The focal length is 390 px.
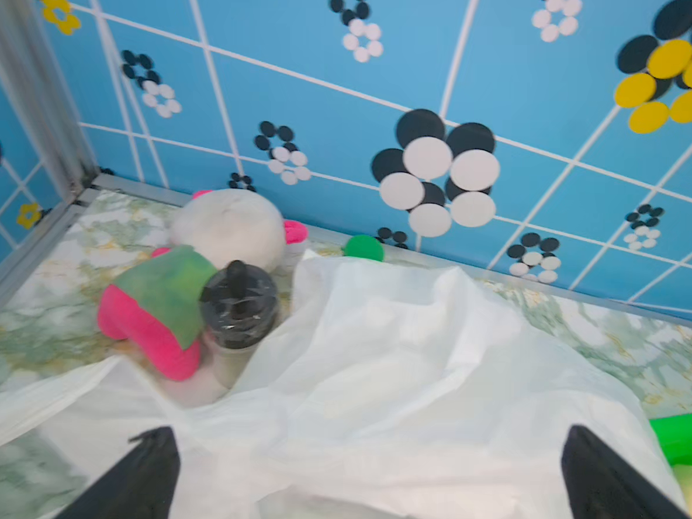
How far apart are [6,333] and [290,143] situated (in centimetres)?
33.4

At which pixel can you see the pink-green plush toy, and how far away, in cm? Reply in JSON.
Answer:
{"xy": [158, 303], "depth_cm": 35.7}

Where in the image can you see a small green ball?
(362,248)

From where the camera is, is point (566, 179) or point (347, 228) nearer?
point (566, 179)

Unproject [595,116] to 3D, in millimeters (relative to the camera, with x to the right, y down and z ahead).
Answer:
(254, -137, 380)

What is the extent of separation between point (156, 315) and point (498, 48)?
384mm

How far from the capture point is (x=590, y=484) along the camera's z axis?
0.084 meters

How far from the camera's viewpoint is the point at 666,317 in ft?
1.803

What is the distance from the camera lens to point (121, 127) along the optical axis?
1.614 feet

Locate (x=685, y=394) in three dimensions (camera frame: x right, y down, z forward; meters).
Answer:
(0.408, 0.150, 0.468)

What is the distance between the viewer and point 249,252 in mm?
412

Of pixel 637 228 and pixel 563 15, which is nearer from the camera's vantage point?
pixel 563 15

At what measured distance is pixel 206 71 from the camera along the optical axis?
0.416 meters

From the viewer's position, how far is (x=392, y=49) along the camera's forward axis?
1.203 feet

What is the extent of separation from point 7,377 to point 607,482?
46.8cm

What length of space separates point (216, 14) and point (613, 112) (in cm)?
40.4

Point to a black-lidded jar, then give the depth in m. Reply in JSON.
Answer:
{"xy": [238, 308], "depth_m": 0.322}

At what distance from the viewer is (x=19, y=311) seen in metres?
0.412

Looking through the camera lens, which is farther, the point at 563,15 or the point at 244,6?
the point at 244,6

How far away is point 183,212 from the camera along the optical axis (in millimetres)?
430
